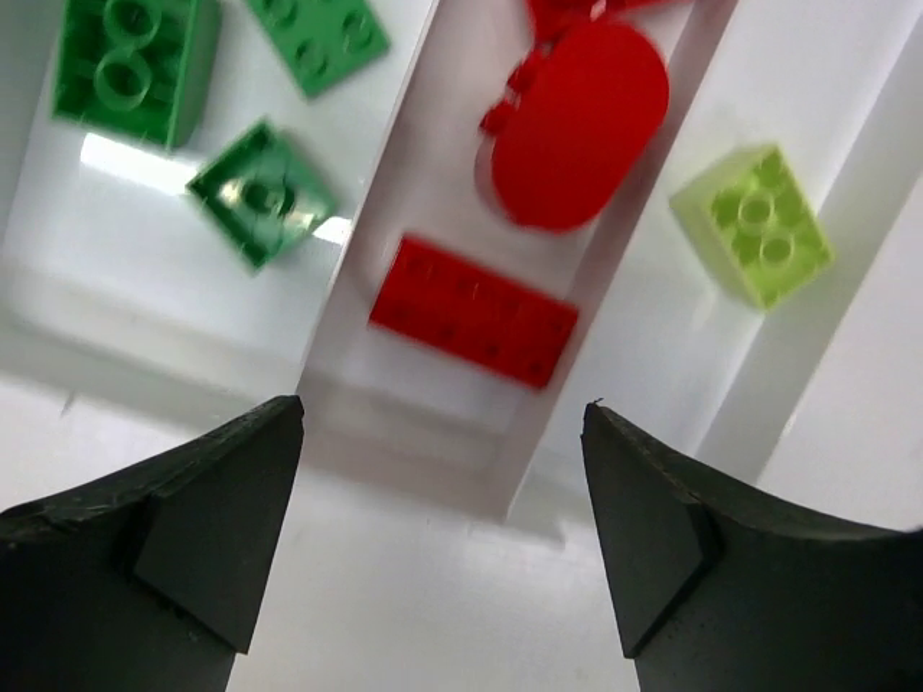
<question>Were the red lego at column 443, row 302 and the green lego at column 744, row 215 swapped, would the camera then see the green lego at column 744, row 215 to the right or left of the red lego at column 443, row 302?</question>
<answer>left</answer>
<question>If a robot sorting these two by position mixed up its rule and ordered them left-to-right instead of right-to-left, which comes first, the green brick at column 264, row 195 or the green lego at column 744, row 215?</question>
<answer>the green brick</answer>
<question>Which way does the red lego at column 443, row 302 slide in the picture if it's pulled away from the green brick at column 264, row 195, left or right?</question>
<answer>right</answer>
